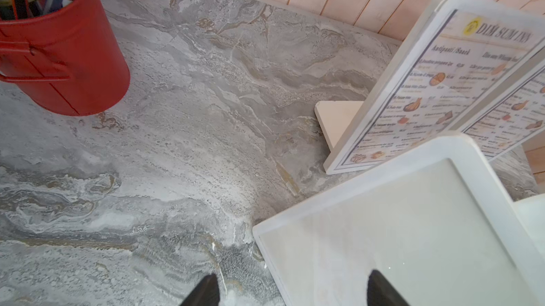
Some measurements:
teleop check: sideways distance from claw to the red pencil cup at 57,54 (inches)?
left by 7
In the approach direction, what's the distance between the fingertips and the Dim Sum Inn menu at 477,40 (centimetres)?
15
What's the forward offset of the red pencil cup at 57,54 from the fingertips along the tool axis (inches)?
5
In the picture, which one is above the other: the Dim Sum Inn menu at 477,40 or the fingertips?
the Dim Sum Inn menu at 477,40
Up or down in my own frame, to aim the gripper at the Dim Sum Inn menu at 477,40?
up
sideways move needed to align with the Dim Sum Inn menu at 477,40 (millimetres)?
right by 156
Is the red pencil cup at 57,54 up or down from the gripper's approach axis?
up
